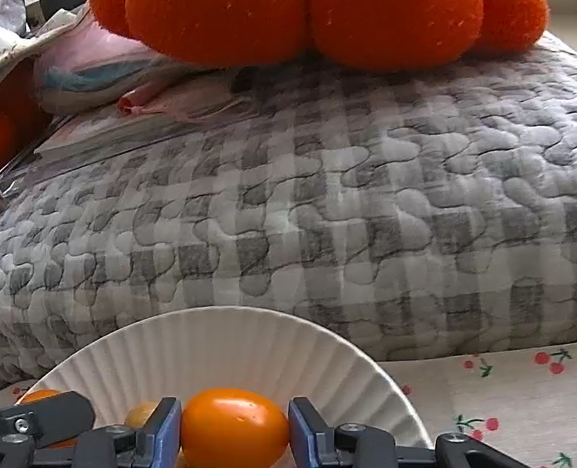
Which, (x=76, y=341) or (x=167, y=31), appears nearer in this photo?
(x=76, y=341)

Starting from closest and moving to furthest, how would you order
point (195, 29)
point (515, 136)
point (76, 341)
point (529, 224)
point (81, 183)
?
point (529, 224) < point (515, 136) < point (76, 341) < point (195, 29) < point (81, 183)

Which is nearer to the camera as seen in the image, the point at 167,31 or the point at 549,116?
the point at 549,116

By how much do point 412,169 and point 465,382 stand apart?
98 mm

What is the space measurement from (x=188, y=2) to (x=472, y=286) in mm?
219

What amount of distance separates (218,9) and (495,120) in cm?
16.5

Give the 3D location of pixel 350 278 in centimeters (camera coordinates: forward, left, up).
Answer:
(20.2, -2.7, -1.9)

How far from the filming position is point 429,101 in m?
0.25

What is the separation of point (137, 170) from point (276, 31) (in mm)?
127

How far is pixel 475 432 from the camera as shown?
0.532 ft

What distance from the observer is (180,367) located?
19.7 centimetres

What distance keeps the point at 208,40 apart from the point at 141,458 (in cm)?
24.5

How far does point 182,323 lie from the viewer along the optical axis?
0.675 feet

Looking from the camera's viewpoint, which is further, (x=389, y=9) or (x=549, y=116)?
(x=389, y=9)

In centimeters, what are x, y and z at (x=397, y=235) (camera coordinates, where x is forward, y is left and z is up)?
(19.9, -4.7, 0.0)

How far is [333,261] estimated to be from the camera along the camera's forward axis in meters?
0.20

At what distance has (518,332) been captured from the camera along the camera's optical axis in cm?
18.7

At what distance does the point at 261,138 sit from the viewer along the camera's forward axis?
0.27 meters

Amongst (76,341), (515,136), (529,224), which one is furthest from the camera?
(76,341)

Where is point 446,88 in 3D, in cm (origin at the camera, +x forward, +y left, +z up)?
(26.0, -9.6, 8.9)

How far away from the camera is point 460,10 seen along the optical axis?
23.8 centimetres

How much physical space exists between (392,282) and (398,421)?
0.07m

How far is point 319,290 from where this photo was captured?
0.20m
